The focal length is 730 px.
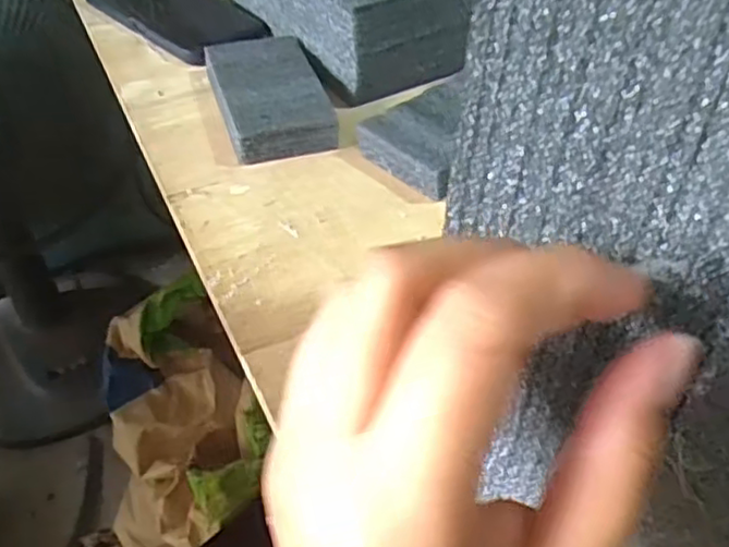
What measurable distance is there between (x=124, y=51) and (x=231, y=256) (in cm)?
28.0

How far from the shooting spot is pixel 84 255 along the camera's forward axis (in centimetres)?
147.9

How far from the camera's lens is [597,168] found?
182 mm

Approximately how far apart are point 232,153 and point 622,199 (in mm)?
372

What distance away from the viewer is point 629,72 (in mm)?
164

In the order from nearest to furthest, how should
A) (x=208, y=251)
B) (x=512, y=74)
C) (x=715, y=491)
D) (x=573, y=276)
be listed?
1. (x=573, y=276)
2. (x=512, y=74)
3. (x=715, y=491)
4. (x=208, y=251)

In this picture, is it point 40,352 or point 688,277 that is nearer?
point 688,277

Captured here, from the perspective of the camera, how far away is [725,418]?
8.06 inches

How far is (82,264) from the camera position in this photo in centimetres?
150.7

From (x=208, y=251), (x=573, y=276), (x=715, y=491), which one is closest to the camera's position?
(x=573, y=276)

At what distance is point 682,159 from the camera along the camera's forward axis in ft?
0.555

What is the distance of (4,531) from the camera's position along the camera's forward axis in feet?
3.894

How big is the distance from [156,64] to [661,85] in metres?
0.512

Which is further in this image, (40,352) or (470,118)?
(40,352)

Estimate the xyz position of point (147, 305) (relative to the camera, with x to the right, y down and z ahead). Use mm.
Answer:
(-273, 40, 915)

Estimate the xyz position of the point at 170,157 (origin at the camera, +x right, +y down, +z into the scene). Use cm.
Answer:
(-13.7, -8.2, 51.2)

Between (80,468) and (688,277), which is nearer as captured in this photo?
(688,277)

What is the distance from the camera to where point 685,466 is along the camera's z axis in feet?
0.731

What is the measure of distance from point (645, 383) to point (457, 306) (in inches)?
1.96

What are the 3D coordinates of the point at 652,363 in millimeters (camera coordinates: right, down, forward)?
(63, 20, 161)

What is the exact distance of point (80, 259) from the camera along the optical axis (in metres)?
1.500

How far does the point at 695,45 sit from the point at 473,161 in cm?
6.4

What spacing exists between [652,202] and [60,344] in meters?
1.295
